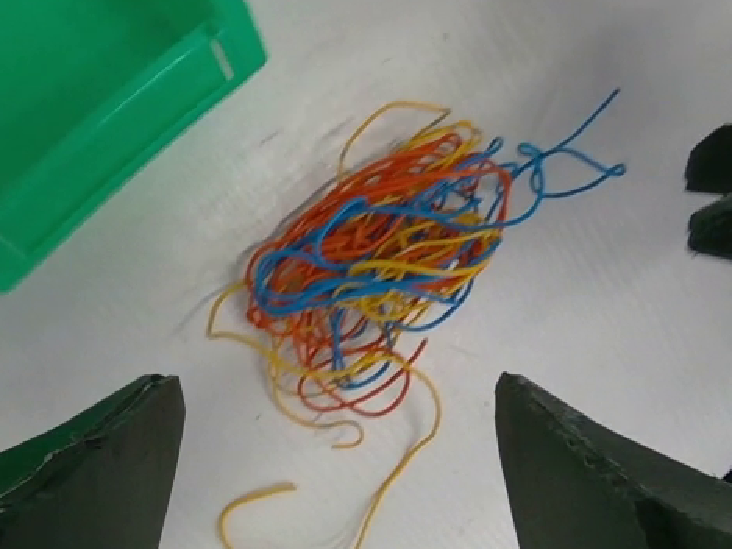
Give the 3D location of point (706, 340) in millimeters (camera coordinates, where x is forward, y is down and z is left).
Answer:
(338, 33, -168)

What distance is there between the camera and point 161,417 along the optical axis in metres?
0.131

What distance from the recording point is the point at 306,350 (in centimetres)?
27.0

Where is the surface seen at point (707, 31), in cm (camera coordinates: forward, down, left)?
(32.4, -11.3, -15.9)

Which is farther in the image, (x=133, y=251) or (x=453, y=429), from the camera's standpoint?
(x=453, y=429)

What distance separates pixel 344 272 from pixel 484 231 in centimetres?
6.1

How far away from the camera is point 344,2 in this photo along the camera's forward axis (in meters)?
0.272

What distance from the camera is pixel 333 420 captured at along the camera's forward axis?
28.2 centimetres

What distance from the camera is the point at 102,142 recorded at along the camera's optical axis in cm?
21.1

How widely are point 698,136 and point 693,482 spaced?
0.284 m

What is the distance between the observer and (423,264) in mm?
258

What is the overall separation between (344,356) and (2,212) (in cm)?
13.6

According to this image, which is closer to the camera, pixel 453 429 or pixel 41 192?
pixel 41 192

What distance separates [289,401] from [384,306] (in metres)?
0.056

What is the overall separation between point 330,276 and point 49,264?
104 millimetres

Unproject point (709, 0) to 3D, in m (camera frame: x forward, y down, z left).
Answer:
(0.323, -0.127, -0.159)

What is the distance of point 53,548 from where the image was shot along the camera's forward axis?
0.271ft

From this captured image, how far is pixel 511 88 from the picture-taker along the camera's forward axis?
297 millimetres

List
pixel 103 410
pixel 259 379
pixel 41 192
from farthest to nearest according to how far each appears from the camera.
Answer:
pixel 259 379 > pixel 41 192 > pixel 103 410

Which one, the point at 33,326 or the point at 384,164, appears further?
the point at 384,164

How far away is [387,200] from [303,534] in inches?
5.71

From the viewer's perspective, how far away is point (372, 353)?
0.917 ft

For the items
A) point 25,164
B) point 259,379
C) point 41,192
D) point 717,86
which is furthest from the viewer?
point 717,86
